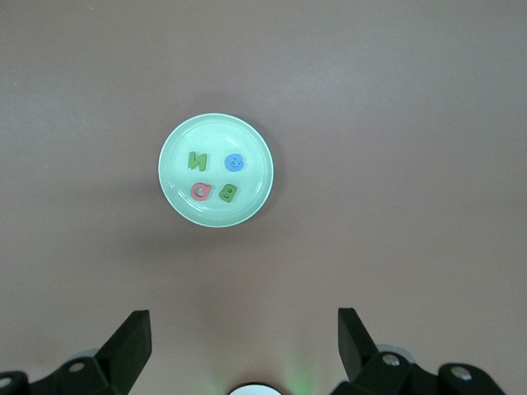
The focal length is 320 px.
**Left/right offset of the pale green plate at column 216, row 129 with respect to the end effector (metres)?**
left by 0.071 m

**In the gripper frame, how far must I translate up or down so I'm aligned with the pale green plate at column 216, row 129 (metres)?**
up by 0.134 m

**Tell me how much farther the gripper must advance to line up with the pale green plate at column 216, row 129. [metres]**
0.408 m

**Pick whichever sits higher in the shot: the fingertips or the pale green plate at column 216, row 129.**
the pale green plate at column 216, row 129

